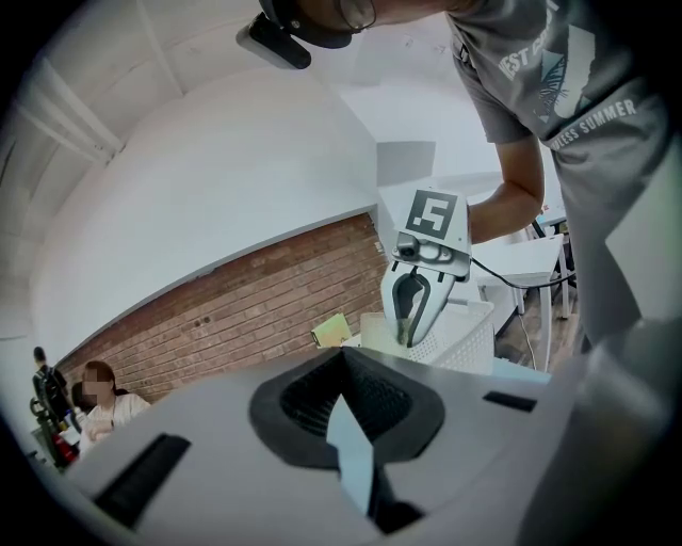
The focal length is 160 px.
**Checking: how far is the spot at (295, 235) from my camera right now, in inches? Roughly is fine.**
29 in

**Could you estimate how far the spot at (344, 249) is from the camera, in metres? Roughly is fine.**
0.84 m

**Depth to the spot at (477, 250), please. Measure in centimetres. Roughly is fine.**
98 cm

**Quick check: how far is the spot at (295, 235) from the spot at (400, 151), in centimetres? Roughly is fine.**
63 cm

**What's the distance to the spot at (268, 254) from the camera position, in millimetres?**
763 mm

